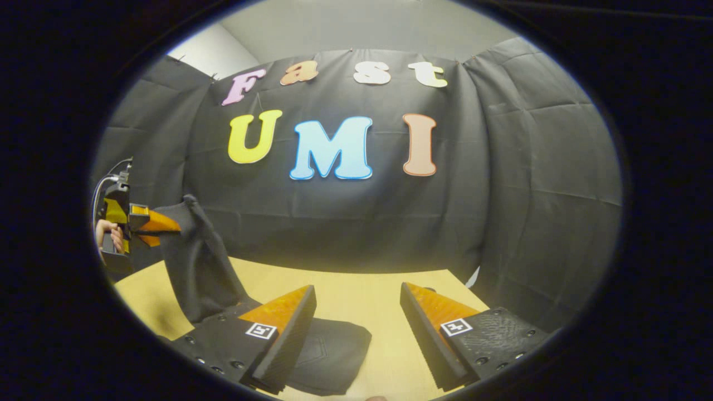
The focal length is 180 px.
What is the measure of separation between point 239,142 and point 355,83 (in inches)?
25.47

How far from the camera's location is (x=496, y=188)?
63.4 cm

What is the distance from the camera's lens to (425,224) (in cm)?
71.1

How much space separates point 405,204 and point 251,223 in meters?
0.651

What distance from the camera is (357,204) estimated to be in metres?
0.658

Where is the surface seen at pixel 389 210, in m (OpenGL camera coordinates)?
(0.126, -0.025, -0.686)

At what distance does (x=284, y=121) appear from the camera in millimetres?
674

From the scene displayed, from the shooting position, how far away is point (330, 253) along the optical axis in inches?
26.38

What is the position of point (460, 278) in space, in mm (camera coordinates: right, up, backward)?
(516, -417, -717)

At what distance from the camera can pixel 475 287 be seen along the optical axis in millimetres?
637

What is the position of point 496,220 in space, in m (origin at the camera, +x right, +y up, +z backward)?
(0.622, -0.079, -0.623)

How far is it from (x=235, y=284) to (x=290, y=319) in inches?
9.34

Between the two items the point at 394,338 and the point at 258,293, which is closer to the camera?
the point at 394,338

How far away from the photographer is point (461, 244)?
0.714 metres

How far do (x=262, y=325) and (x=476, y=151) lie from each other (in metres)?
0.947

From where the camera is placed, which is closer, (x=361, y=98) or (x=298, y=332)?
(x=298, y=332)

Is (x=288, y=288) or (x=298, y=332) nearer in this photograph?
(x=298, y=332)

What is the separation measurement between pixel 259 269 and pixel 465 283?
3.104 ft

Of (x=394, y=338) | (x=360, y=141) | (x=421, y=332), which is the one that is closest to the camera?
(x=421, y=332)

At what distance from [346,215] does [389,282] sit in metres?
0.312

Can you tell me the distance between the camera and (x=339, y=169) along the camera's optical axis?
65.1 cm

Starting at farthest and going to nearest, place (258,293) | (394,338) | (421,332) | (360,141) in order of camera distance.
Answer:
(360,141), (258,293), (394,338), (421,332)

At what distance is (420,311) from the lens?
87 mm
